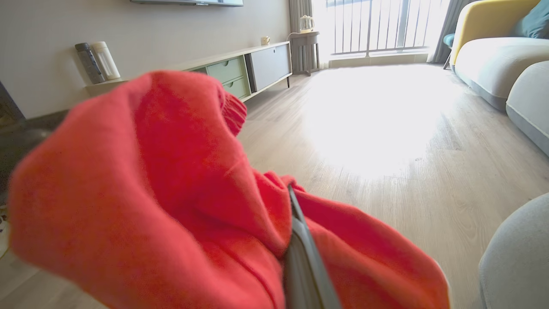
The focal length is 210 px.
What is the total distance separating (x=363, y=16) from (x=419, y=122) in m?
2.640

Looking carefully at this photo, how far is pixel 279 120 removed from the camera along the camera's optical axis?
1.704 m

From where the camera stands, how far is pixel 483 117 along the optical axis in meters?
1.240

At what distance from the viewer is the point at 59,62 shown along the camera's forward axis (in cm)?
100.1

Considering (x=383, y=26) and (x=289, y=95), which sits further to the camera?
(x=383, y=26)

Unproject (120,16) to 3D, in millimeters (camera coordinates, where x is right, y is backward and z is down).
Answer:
(-910, -1223, -816)

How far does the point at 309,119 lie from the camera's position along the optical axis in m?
1.631

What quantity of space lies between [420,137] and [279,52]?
5.421 feet

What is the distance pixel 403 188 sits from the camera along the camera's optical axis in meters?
0.838

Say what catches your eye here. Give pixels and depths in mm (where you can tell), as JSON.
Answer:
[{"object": "railed window", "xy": [377, 25]}, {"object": "low cabinet", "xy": [240, 71], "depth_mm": 1740}, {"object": "pale wall", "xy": [52, 25], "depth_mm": 955}]

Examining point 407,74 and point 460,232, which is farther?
point 407,74

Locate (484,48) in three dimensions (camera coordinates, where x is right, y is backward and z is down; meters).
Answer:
(1.567, -1.507, -0.787)

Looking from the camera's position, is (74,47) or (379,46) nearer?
(74,47)

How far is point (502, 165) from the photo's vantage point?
2.806 ft

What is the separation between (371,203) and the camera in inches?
31.23

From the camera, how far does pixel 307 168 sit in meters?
1.068

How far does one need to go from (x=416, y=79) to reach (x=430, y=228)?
2072 millimetres

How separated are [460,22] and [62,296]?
3.418 meters
